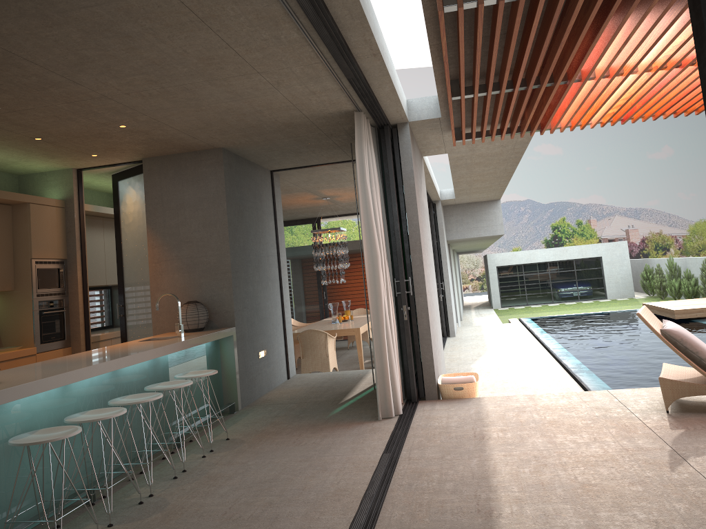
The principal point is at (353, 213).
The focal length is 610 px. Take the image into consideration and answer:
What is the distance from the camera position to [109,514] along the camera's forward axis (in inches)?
143

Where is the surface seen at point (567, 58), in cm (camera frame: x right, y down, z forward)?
(158, -114, 449)

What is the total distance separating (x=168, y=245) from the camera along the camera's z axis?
704 centimetres

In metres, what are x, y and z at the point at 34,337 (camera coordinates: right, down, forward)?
(-3.44, 1.34, 6.59)

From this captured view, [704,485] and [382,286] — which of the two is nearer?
[704,485]

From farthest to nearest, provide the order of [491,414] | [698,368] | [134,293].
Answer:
[134,293], [491,414], [698,368]

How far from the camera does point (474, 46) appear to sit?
13.9 feet

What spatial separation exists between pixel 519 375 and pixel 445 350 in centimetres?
341

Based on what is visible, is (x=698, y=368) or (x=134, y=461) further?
(x=698, y=368)

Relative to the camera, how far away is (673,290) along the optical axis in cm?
2500

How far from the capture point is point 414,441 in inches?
193

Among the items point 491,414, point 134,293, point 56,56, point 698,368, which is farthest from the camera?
point 134,293

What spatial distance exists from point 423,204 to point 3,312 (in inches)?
196

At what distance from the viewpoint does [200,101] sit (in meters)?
5.23

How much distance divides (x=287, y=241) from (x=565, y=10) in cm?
1288

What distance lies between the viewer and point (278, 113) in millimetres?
5824

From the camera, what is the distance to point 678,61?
474 centimetres

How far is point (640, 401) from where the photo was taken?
5.49m

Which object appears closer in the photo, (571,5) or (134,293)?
(571,5)

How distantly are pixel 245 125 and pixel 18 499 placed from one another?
3.74 metres

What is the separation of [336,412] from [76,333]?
3.30m

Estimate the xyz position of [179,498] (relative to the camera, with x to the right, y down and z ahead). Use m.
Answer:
(-1.14, 1.88, 4.01)

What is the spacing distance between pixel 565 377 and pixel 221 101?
19.9ft
